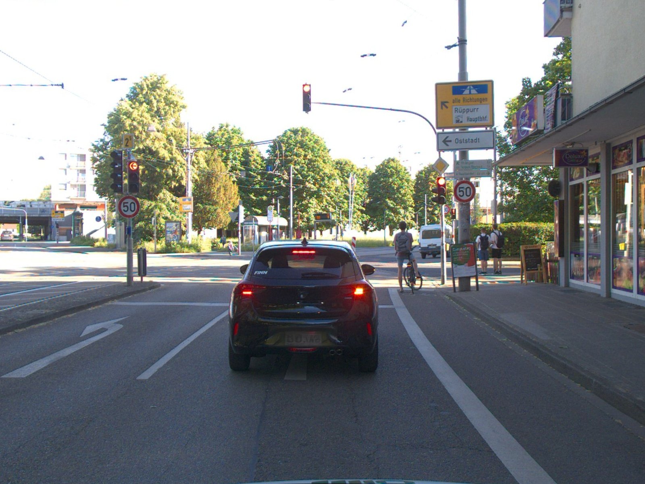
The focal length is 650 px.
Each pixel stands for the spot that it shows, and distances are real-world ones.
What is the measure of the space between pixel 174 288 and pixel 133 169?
4241cm

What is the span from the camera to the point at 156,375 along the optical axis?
278 inches

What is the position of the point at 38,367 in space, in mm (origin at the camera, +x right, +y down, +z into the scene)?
(-3199, 1349, 7375)

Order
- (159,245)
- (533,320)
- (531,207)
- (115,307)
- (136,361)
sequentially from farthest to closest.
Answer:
1. (159,245)
2. (531,207)
3. (115,307)
4. (533,320)
5. (136,361)

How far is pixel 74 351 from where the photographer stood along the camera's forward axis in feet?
27.8

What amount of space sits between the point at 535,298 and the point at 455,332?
4.48 m

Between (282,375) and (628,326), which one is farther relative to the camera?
(628,326)

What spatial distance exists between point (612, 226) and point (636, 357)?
686cm

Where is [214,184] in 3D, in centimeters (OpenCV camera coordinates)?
(-1059, -534, 6405)

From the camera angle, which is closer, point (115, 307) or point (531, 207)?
point (115, 307)

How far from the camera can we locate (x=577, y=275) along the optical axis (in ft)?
54.2

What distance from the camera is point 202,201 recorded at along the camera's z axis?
209 feet

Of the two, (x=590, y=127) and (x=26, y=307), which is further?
(x=26, y=307)

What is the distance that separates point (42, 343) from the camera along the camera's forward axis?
9.12 m

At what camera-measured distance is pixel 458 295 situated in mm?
15788

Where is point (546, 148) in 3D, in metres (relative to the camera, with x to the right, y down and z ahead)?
(5.22, -2.07, 15.11)

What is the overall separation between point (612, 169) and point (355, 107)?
9120 mm

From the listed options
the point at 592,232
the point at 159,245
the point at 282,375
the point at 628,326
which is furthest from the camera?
the point at 159,245

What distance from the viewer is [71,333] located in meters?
10.1

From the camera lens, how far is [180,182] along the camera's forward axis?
65081mm

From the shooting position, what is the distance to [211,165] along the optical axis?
208 feet

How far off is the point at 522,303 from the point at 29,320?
30.1ft

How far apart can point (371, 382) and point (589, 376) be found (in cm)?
231
